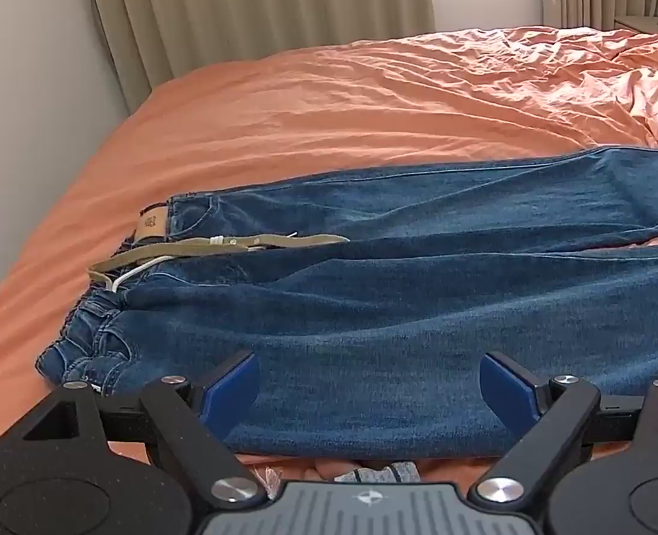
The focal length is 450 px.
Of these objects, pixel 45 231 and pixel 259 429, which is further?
pixel 45 231

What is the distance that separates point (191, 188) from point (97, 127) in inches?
43.73

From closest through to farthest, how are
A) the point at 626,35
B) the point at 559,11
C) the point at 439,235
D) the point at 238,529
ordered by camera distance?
the point at 238,529, the point at 439,235, the point at 626,35, the point at 559,11

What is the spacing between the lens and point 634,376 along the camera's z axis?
0.314m

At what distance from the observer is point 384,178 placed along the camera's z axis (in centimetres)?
62.3

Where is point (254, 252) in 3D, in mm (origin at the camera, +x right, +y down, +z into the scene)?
(-84, -16, 512)

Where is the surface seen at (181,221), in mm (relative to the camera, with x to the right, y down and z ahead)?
(-197, -60, 583)

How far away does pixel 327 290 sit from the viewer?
44.0 cm

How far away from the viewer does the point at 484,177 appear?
0.593m

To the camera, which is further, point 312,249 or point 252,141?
point 252,141

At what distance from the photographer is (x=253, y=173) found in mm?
685

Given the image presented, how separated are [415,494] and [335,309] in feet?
1.180

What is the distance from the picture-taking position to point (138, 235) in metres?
0.565

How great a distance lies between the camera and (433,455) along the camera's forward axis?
302 mm

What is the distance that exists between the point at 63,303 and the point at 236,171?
33.1cm

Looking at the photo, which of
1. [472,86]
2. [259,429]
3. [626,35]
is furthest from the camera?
[626,35]

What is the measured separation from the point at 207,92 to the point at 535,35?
91.1cm

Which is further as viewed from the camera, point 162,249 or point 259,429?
point 162,249

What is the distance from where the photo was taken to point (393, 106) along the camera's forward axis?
818mm

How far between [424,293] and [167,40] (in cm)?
163.3

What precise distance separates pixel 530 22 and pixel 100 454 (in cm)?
213.7

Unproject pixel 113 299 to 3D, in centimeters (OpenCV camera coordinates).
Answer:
(-22.9, 3.5, 44.6)

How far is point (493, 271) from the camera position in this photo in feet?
1.415
